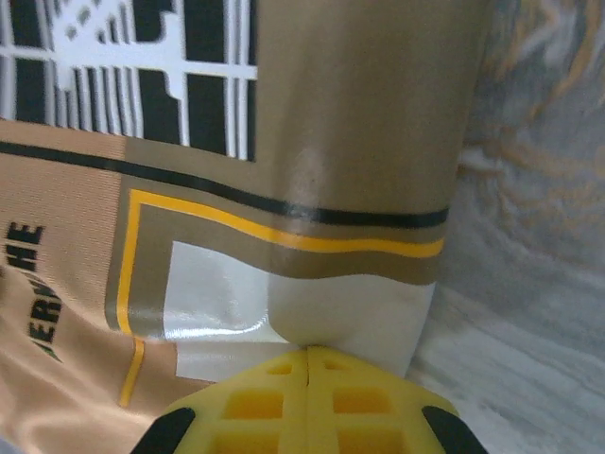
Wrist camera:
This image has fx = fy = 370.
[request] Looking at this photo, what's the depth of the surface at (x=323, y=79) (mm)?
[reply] I'd say 61mm.
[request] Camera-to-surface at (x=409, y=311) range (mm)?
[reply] 78mm from the camera.
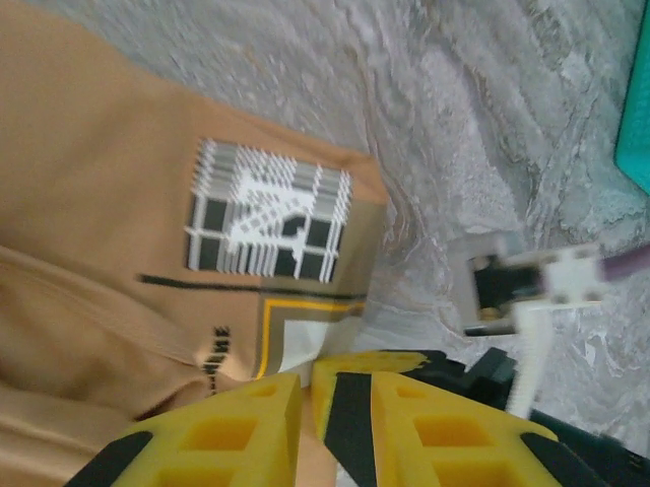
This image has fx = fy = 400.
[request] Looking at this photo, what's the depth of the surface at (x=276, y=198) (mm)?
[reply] I'd say 183mm.
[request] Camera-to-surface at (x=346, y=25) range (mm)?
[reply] 220mm from the camera.
